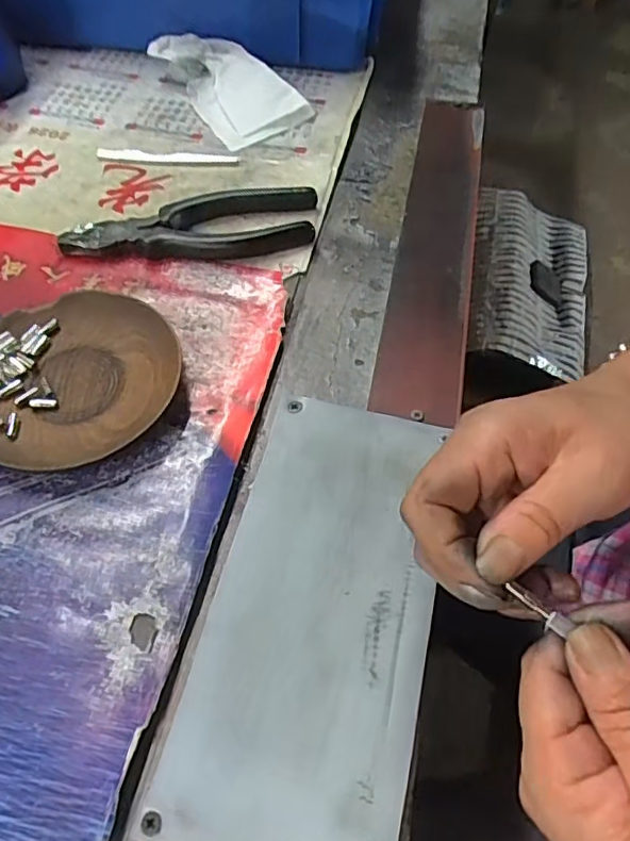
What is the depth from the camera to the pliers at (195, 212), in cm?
39.8
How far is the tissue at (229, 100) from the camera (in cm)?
48.6
